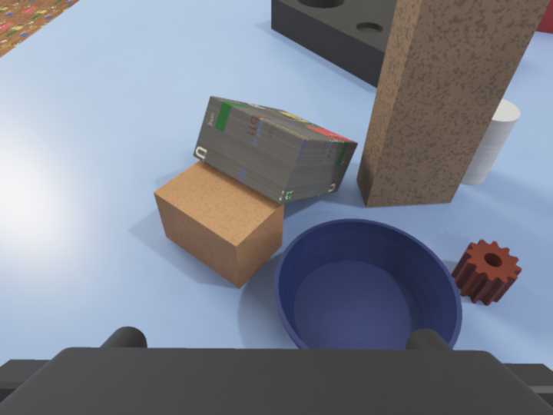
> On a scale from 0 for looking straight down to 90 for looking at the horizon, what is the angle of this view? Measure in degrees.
44
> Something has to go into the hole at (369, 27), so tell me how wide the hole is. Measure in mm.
28
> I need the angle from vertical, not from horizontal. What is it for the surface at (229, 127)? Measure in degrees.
32
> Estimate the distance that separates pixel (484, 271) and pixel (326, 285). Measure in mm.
83
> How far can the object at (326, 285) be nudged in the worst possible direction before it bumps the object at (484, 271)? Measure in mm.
19
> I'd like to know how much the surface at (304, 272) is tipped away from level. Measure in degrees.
63
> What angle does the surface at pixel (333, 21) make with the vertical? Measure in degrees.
90
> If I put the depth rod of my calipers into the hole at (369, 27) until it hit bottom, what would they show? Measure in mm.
6
